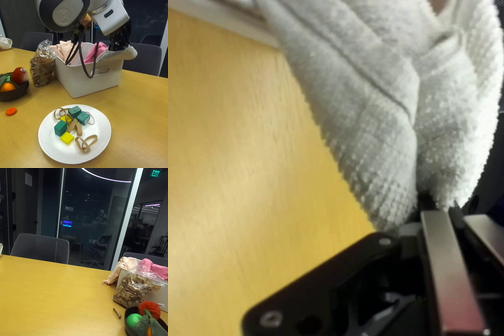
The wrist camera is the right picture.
(1) What depth would a depth sensor at the camera report for the white cloth @ (378, 121)? Answer in a sentence.
Solution: In camera coordinates, the white cloth @ (378, 121) has a depth of 13.4 centimeters.
(2) How far from the spot at pixel (191, 13) is the white cloth @ (378, 121)? Answer in a sentence.
Solution: The distance separating the white cloth @ (378, 121) and the spot at pixel (191, 13) is roughly 20.2 centimeters.
(3) Please tell me the depth of the spot at pixel (364, 244) as seen from the camera. Answer in a sentence.
Solution: The photo places the spot at pixel (364, 244) at a depth of 11.5 centimeters.
(4) How far are the spot at pixel (334, 176) and the spot at pixel (448, 78) from each other? Answer in a sentence.
Solution: A string stretched from the spot at pixel (334, 176) to the spot at pixel (448, 78) would measure 29.2 centimeters.
(5) Measured from the camera, is the spot at pixel (219, 154) farther than the spot at pixel (448, 78)? (yes/no)
Solution: Yes.
(6) What depth does the camera see the spot at pixel (191, 13) at? Answer in a sentence.
Solution: In this image, the depth of the spot at pixel (191, 13) is roughly 26.5 centimeters.
